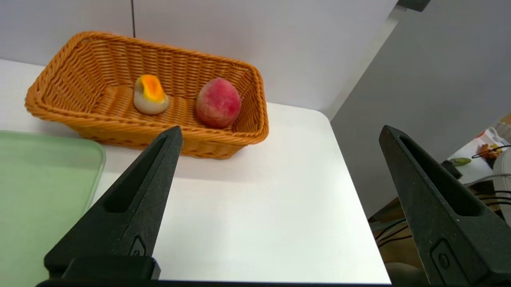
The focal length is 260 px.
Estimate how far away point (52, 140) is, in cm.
34.9
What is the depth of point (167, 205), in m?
0.34
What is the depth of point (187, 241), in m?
0.32
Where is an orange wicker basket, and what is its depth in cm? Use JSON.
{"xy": [80, 92], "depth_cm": 37.9}
